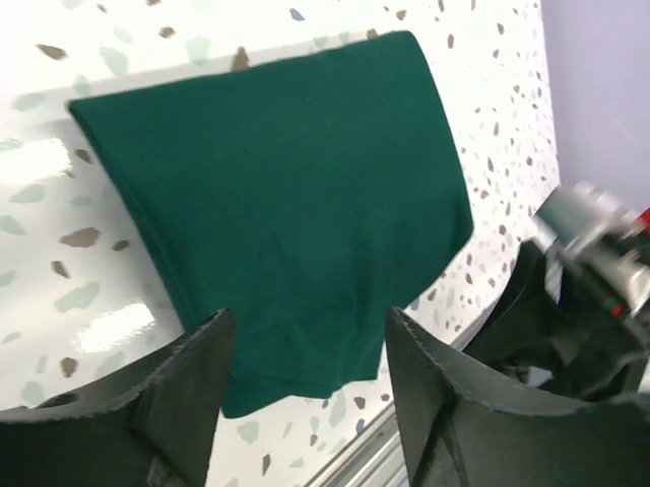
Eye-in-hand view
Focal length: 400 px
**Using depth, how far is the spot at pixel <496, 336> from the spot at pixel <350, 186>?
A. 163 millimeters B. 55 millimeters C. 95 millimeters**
A

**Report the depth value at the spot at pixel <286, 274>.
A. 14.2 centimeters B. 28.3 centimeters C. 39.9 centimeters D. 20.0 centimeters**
B

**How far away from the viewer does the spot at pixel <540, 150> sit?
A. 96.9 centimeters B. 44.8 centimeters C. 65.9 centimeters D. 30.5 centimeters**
C

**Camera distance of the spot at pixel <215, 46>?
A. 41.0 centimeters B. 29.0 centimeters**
B

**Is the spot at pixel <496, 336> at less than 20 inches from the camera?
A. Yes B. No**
A

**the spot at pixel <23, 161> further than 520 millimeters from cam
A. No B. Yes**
A

